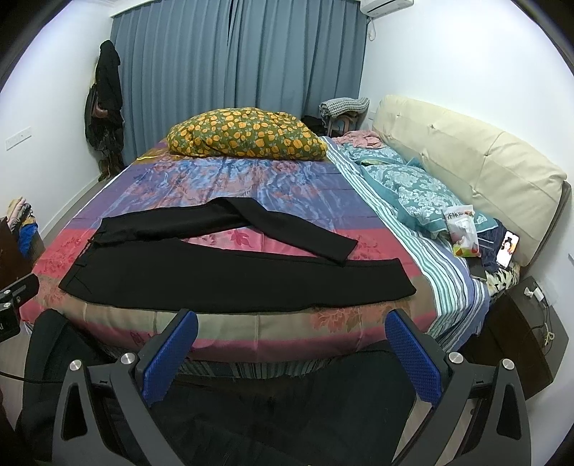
Estimate depth: the teal quilt near column 412, row 193. Use a full sentence. The camera's distance to the teal quilt near column 412, row 193 comes out to 78 cm.
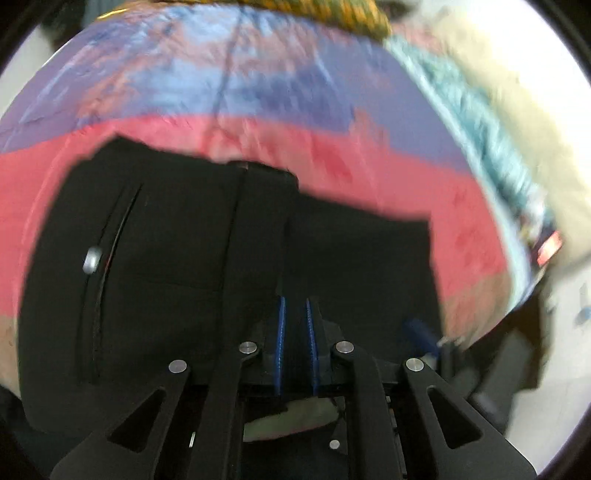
Estimate depth: the surface at column 339, row 362. Use a full sentence. The camera's distance to the surface at column 339, row 362 comes out to 7 cm.
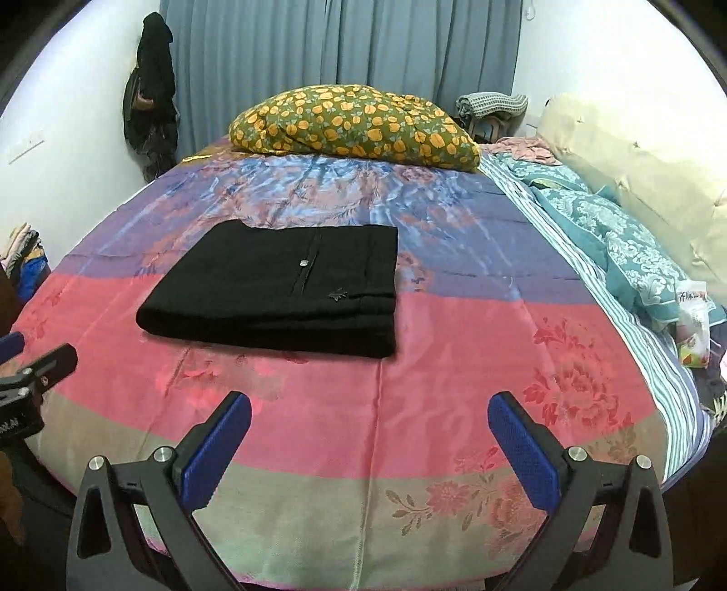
Estimate depth: the surface at column 431, row 192. Use a full sentence. The camera's distance to the surface at column 431, row 192 comes out to 66 cm.
